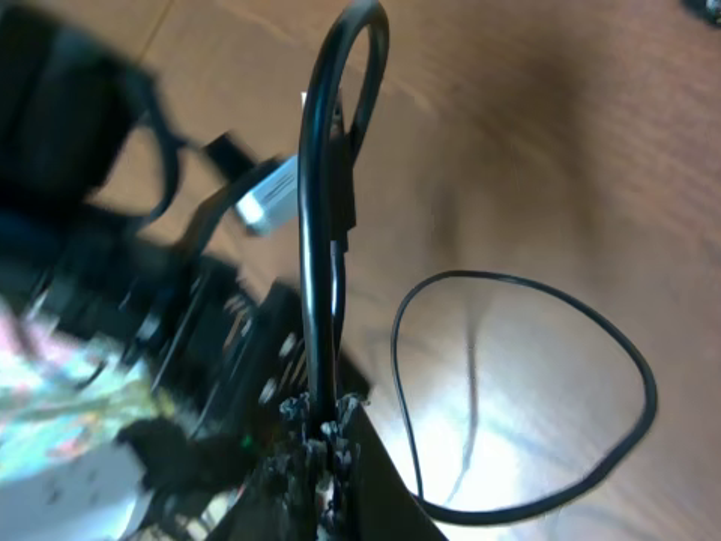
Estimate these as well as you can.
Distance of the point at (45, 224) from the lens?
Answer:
About 19 centimetres.
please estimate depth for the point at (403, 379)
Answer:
About 47 centimetres.
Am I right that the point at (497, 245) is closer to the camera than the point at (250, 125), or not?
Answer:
Yes.
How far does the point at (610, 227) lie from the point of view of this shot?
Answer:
About 41 centimetres.
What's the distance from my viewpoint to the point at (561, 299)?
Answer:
About 42 centimetres.
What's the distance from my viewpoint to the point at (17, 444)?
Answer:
About 105 centimetres.
